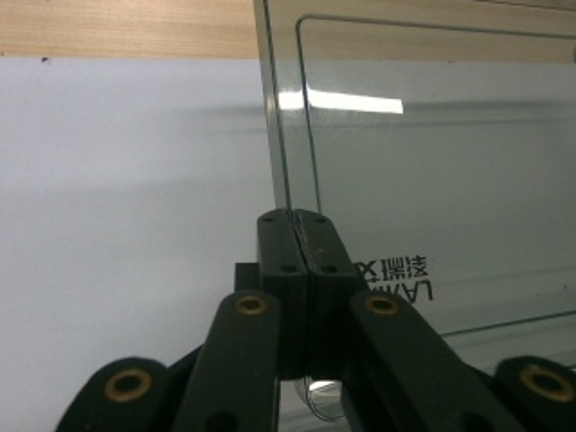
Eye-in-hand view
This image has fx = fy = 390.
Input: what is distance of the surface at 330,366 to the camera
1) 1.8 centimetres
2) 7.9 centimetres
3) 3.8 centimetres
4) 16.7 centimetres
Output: 2)
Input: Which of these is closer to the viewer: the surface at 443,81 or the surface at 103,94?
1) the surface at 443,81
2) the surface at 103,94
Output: 2)
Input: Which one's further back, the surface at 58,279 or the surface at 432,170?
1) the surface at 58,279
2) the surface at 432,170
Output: 2)
